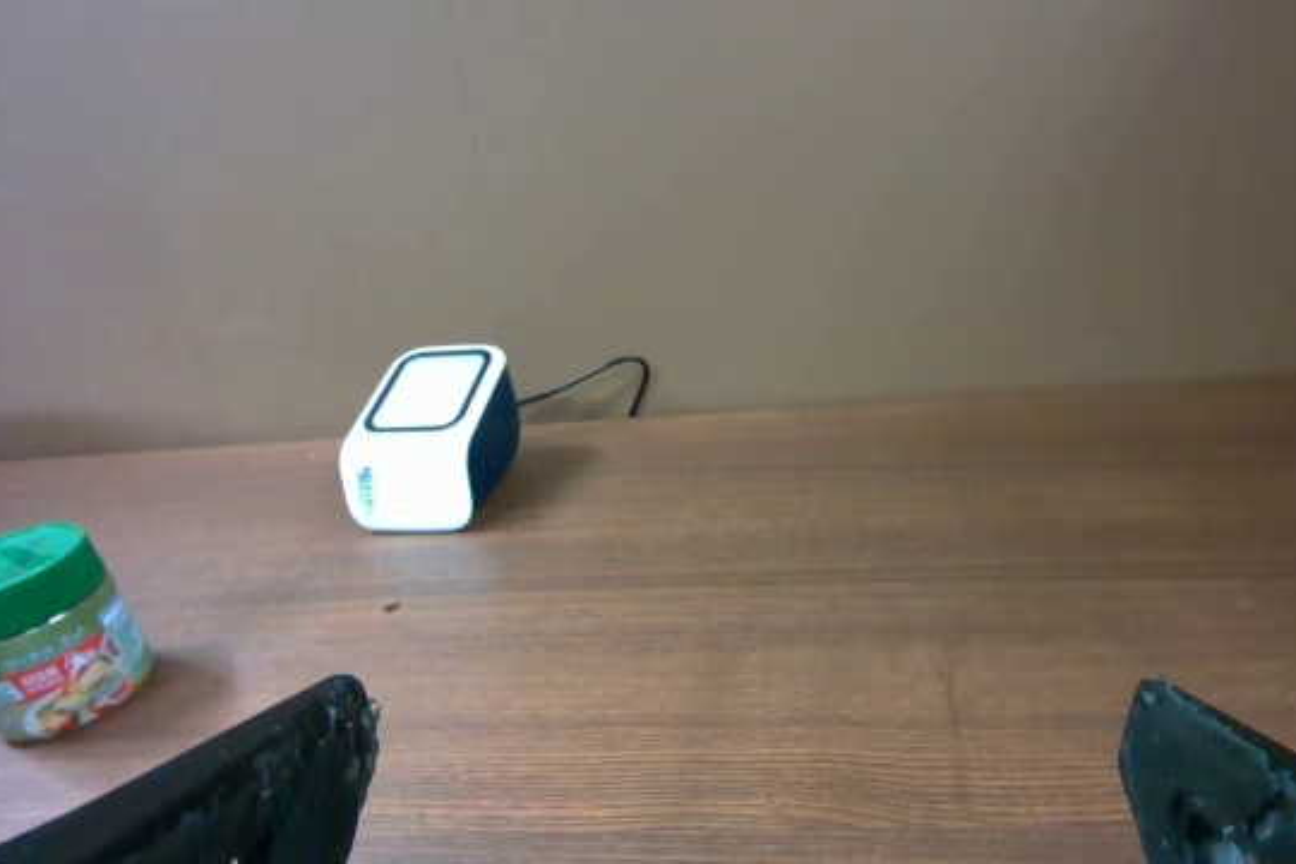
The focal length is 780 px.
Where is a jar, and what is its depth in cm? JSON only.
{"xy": [70, 658], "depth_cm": 35.7}
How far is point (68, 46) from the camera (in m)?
0.552
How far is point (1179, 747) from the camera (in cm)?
8.3
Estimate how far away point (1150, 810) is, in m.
0.089
